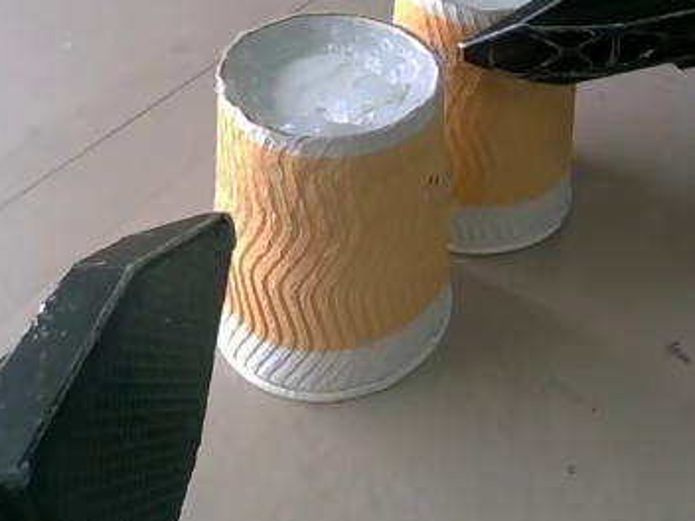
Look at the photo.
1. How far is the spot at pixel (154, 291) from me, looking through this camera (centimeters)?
Around 8.0 centimeters
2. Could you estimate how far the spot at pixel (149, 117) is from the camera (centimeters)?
Around 30.1 centimeters
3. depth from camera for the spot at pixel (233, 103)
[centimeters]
Around 17.6 centimeters
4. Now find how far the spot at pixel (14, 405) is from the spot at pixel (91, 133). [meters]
Around 0.246 meters
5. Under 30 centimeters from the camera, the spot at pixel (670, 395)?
Yes
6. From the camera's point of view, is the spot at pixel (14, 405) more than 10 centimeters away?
No
